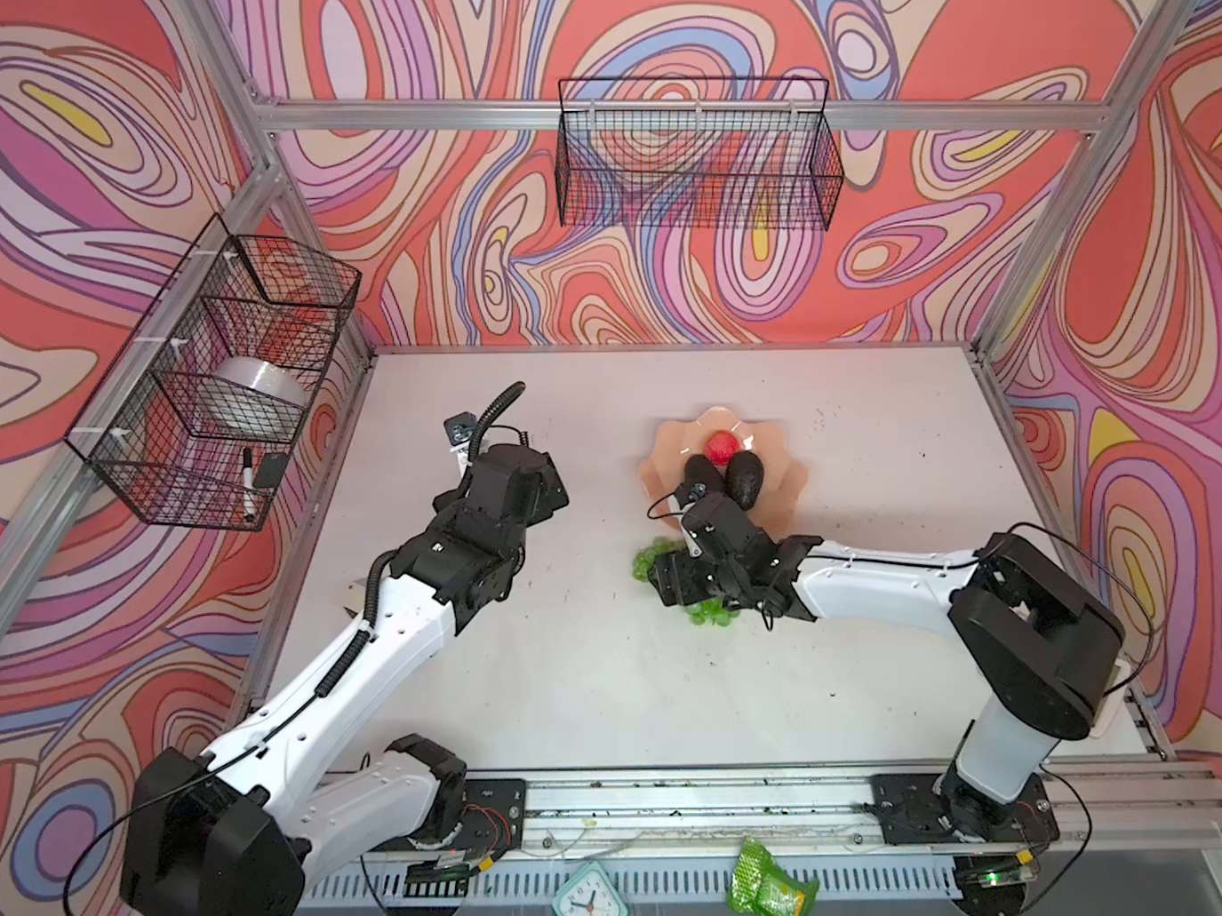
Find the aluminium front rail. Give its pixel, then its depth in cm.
(1189, 811), 77.0 cm
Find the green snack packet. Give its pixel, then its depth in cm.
(760, 885), 70.1 cm
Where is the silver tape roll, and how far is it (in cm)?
(257, 394), 71.1 cm
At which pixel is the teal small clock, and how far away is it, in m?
(590, 892), 0.684 m
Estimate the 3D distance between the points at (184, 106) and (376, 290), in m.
0.414
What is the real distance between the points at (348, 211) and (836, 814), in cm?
109.3
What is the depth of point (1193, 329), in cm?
80.0
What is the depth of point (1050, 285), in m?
1.092
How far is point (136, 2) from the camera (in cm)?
72.8
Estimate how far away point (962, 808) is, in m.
0.653
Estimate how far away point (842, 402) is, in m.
1.159
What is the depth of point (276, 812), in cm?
40.4
